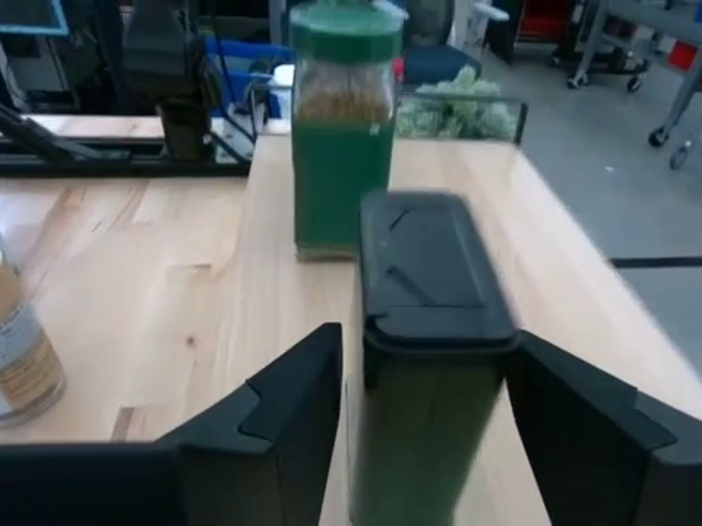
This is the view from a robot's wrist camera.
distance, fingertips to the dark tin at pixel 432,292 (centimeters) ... 1.7
